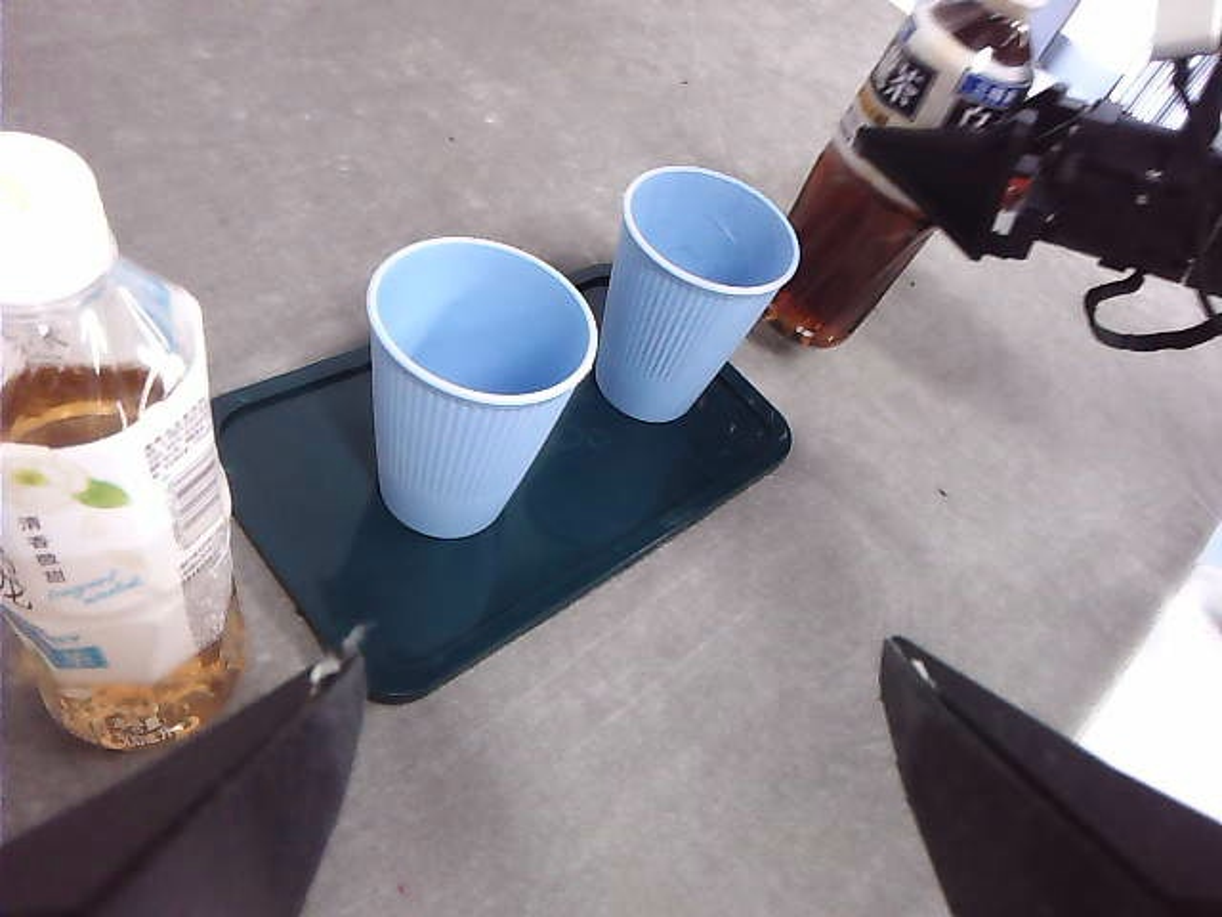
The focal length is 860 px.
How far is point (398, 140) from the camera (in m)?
0.546
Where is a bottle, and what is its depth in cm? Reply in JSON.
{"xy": [117, 568], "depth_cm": 21.1}
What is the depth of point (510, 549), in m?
0.389
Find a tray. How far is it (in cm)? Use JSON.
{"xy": [617, 482], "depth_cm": 42.9}
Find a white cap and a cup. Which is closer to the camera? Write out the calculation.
White cap: pixel (58, 243), depth ≈ 16.0 cm
Cup: pixel (482, 333), depth ≈ 36.4 cm
Comparison: 16.0 < 36.4
Closer: white cap
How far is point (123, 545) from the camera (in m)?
0.206
